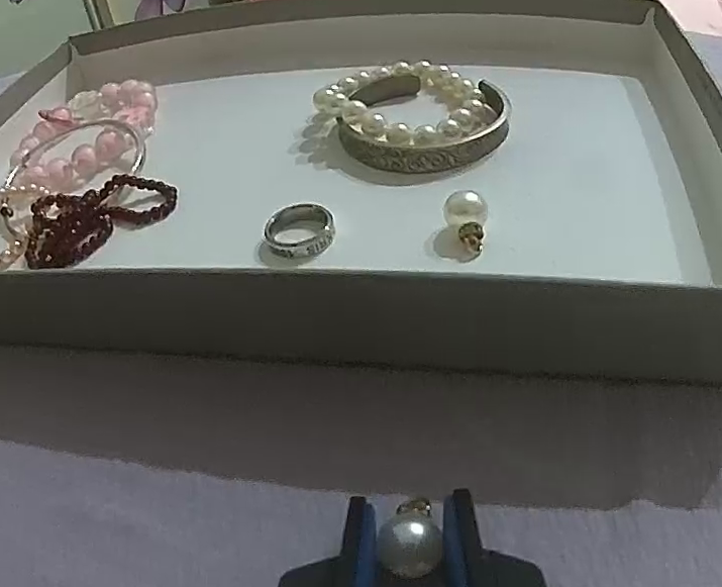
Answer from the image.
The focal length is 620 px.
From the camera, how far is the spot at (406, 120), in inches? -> 9.6
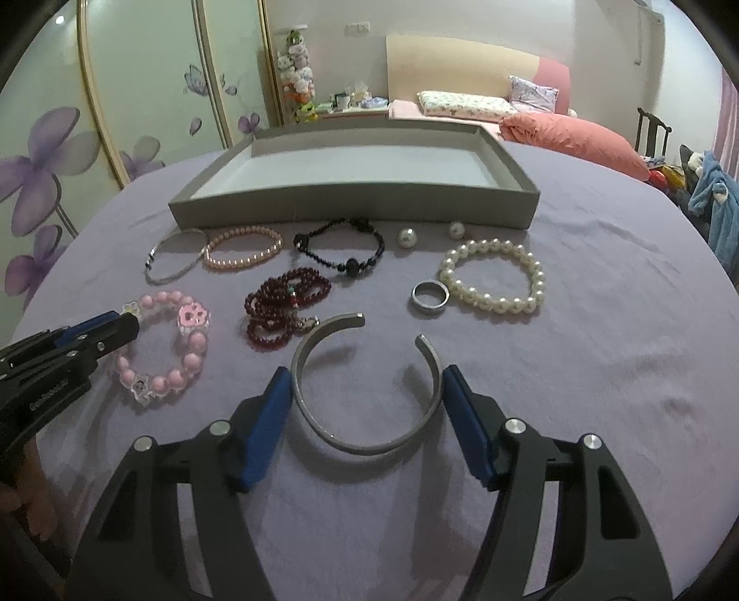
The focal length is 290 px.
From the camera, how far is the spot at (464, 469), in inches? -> 4.0
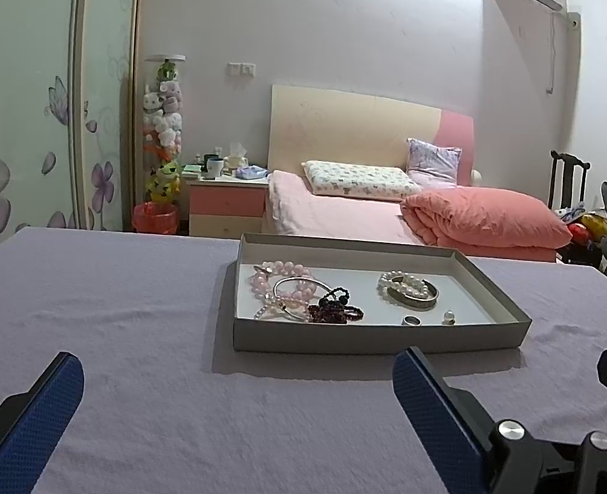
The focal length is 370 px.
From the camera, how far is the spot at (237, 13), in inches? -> 79.1
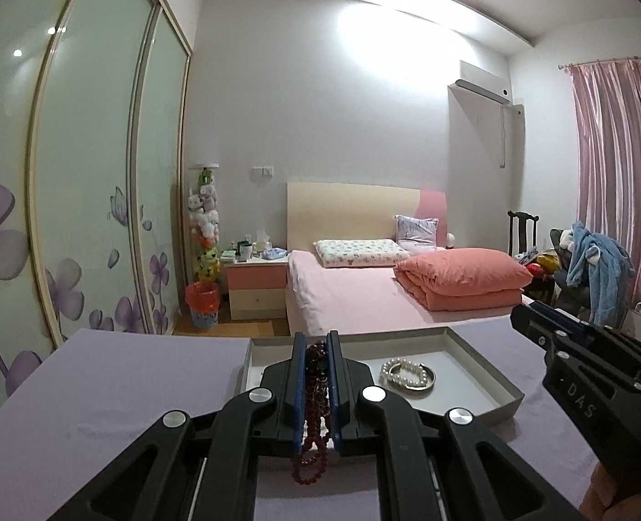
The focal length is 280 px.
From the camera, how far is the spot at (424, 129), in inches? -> 91.9
